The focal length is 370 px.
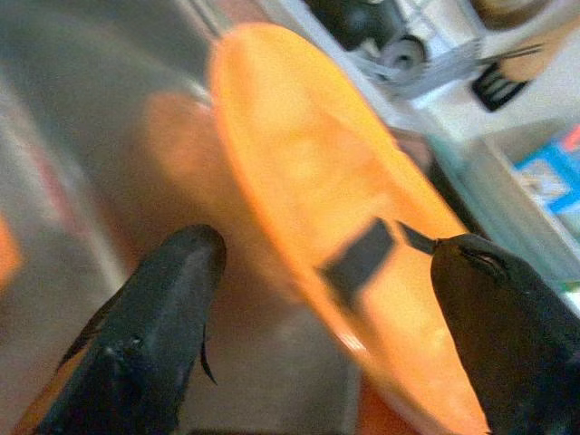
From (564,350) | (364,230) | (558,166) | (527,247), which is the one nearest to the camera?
(564,350)

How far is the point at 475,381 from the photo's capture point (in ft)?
0.262

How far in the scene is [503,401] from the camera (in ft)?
0.231

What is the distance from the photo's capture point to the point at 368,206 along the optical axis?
182mm

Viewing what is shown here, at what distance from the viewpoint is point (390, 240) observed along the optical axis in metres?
0.174

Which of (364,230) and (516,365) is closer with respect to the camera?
(516,365)

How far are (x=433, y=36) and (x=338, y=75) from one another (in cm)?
41.2

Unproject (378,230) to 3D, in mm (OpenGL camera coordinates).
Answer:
(40, -6, -174)

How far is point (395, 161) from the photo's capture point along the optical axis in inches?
8.64

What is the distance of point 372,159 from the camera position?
0.680 feet

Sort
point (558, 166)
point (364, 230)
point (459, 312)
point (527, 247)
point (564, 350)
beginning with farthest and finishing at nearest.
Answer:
point (558, 166), point (527, 247), point (364, 230), point (459, 312), point (564, 350)

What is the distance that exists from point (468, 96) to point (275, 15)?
505 mm

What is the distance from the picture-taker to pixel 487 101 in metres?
0.670

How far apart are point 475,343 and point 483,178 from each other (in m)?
0.280

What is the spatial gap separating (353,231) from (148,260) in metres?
0.101

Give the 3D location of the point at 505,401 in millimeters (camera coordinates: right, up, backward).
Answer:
(41, -35, -70)

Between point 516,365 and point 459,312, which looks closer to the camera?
point 516,365

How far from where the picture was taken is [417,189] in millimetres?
221

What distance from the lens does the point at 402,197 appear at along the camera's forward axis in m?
0.204

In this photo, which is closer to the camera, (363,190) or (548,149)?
(363,190)

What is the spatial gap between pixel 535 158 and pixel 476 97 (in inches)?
7.22

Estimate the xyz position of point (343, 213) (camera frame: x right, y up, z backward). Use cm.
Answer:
(2.3, 0.2, -16.5)
